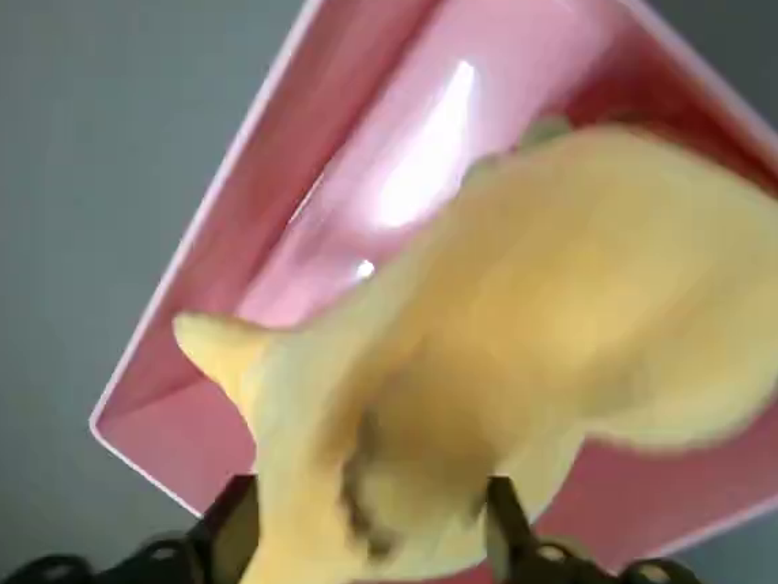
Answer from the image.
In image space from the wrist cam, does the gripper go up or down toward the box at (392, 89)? up
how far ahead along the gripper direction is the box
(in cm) 12.6 centimeters
